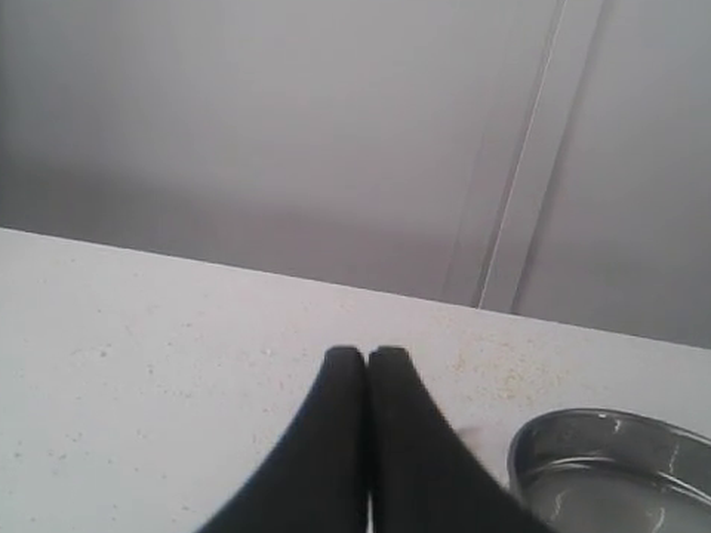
(1) what depth is point (139,76) at
In millimetres, please. Use a full sentence.
Solution: Point (139,76) is at a depth of 1108 millimetres.
(2) Judge whether point (279,296) lies more than 460 millimetres away from the camera.
Solution: Yes
(3) Could you work out the distance between point (648,157) and point (139,76) in millimetres? Tell me briefly.
Solution: Straight-line distance, point (648,157) to point (139,76): 807 millimetres.
(4) Checking: how far is point (313,74) from my camera right now in millimetres? Use a full sentence.
Solution: From the lens, point (313,74) is about 1108 millimetres away.
